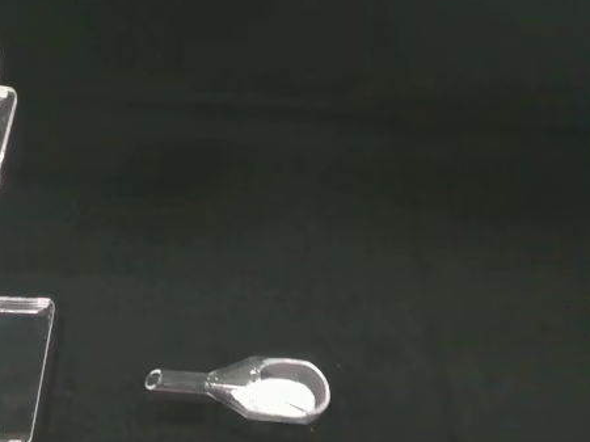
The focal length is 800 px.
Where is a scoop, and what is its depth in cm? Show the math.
Location: (257, 390)
Edge pixels: (144, 382), (329, 393)
Size in the image = sqrt((329 - 144)^2 + (393 - 382)^2) = 185 px
Physical size: about 10.8 cm
Distance from the camera = focal length * physical size / size in the image = 800 * 10.8 / 185 = 46.7 cm
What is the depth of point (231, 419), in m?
0.464
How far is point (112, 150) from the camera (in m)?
0.589
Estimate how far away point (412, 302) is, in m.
0.535
